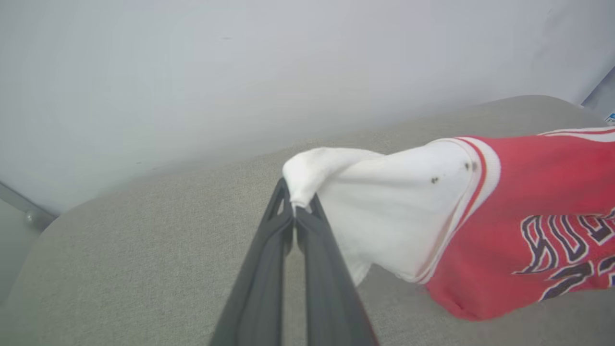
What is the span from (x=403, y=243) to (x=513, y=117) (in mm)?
549

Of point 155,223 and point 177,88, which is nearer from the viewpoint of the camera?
point 155,223

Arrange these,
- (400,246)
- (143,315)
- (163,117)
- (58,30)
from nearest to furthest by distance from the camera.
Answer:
(400,246)
(143,315)
(58,30)
(163,117)

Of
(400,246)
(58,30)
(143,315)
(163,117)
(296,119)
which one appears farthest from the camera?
(296,119)

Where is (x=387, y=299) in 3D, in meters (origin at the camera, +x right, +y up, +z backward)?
(0.088, -0.146, -0.254)

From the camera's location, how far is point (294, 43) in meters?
0.441

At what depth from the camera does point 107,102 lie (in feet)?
1.385

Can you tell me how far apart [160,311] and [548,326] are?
42.0 centimetres

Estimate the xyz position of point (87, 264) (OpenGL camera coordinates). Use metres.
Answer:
(-0.290, -0.131, -0.301)

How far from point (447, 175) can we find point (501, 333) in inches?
9.12

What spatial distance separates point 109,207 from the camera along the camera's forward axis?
373 millimetres

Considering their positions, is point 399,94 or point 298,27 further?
point 399,94

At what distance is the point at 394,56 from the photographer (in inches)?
20.22

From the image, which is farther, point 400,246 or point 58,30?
point 58,30

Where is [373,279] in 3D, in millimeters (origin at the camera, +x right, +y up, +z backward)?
(77, -130, -267)

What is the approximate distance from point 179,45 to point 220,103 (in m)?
0.123

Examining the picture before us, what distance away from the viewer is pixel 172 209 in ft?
1.170

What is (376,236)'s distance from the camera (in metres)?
0.136

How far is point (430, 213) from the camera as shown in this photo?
136 millimetres

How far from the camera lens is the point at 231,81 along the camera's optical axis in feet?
1.508

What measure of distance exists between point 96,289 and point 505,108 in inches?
31.68

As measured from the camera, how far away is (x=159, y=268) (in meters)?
0.289

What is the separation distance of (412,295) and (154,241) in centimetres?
33.1
